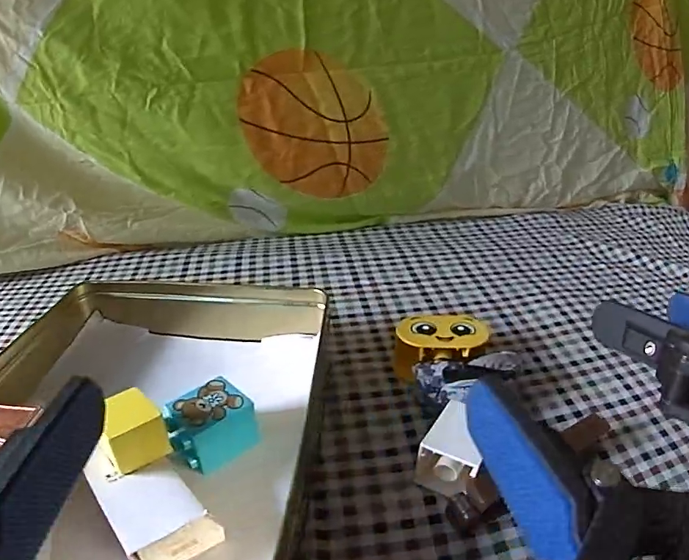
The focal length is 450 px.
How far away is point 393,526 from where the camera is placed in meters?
0.191

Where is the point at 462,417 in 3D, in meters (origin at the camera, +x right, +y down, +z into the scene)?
(0.062, 0.070, 0.218)

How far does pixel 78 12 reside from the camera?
0.313 m

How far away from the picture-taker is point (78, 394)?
90 mm

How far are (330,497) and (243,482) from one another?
0.045 metres

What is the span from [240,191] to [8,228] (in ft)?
0.891

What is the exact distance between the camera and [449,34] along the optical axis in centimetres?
42.2

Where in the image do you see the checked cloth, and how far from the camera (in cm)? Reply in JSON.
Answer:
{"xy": [444, 266], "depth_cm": 43.8}

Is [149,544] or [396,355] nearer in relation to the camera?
[149,544]

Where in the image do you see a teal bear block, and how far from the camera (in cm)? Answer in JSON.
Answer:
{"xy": [214, 424], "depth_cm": 20.6}

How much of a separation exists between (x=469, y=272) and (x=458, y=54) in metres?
0.234

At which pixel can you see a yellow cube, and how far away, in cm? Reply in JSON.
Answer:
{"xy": [133, 428], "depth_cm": 17.6}

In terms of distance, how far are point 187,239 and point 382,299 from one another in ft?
0.780

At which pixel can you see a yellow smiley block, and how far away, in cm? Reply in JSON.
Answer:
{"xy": [442, 340], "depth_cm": 28.1}

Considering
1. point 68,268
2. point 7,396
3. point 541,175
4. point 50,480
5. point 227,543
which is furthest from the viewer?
point 541,175

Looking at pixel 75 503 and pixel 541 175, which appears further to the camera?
pixel 541 175

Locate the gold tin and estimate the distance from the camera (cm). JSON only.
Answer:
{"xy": [216, 299], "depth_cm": 30.6}

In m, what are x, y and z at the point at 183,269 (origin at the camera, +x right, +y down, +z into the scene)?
(-0.164, -0.010, 0.436)

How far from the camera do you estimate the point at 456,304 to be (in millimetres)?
374

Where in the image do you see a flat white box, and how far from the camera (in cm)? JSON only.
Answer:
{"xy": [158, 516], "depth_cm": 15.8}

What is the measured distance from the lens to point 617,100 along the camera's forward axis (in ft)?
1.667

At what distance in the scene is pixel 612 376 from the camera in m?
0.277

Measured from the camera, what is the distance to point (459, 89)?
452 mm
